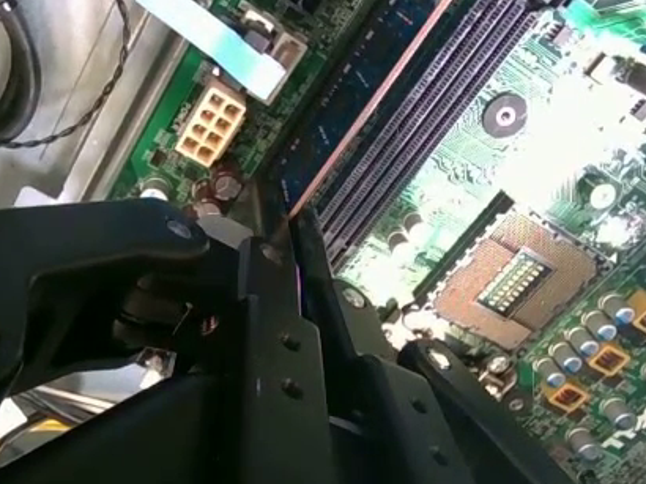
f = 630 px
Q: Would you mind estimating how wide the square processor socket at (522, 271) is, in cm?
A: 3.9 cm
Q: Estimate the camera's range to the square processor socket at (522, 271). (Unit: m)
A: 0.187 m
